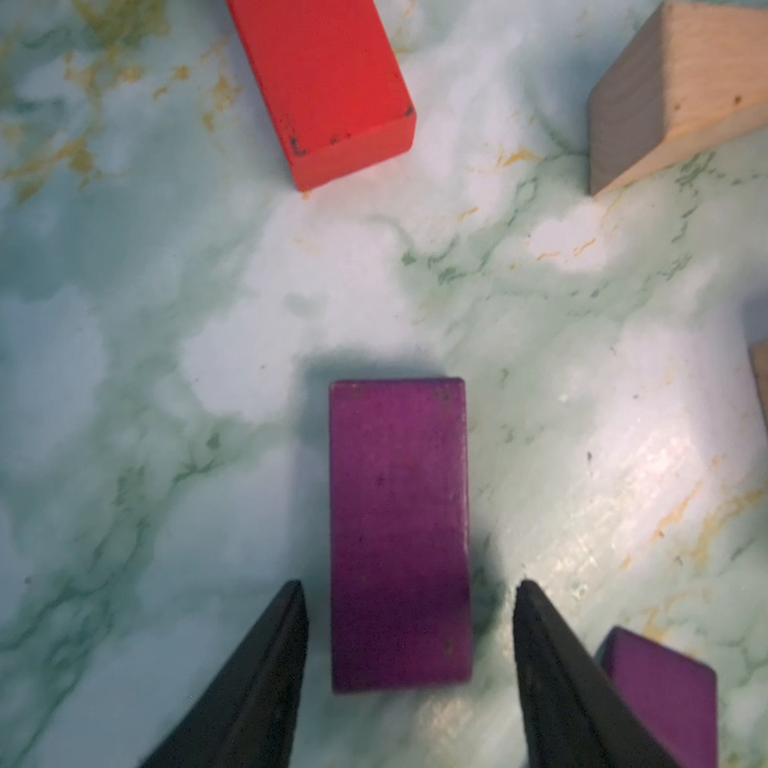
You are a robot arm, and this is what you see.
Operator: How much must you move, and which ways, to put your fingers on the red block near (324, 62)? A rough figure will do.
Robot: left by 2 centimeters, then up by 10 centimeters, then forward by 5 centimeters
Operator: How much must you move, and which ways, to put your fingers on the purple brick near (400, 569)? A rough figure will do.
Robot: left by 0 centimeters, then up by 1 centimeter, then back by 0 centimeters
